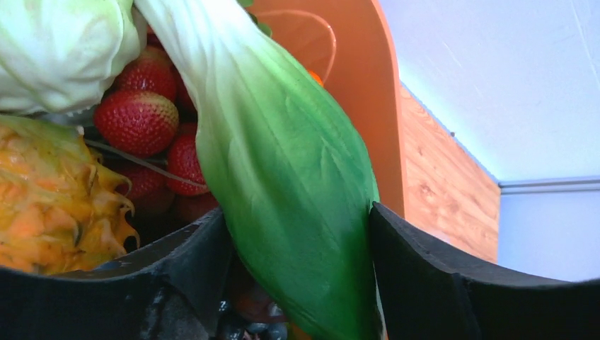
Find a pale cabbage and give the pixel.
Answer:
(56, 49)

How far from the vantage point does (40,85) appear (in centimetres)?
11.2

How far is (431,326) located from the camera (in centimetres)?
7.6

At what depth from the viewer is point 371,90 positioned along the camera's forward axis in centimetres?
22.9

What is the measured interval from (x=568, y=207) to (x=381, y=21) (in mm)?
810

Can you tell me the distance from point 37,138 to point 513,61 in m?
0.571

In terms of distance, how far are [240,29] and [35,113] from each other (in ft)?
0.298

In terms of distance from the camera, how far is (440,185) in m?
0.596

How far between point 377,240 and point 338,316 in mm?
33

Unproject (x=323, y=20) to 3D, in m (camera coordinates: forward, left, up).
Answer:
(0.233, -0.014, 0.117)

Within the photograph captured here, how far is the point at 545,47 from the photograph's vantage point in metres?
0.431

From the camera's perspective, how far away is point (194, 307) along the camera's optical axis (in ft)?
0.294

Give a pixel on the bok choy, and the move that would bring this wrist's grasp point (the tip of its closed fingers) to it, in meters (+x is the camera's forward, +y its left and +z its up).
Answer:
[283, 163], offset (-0.041, 0.006, 0.021)

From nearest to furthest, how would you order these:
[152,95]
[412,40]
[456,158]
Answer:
[152,95]
[412,40]
[456,158]

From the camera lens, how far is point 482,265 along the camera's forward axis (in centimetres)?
7.9

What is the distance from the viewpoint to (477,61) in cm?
48.3

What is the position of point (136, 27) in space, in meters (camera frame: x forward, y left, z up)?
(0.141, 0.079, 0.068)

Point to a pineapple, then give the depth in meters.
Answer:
(49, 205), 0.099 meters

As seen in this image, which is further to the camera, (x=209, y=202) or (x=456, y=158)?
(x=456, y=158)

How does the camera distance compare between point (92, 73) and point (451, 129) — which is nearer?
point (92, 73)
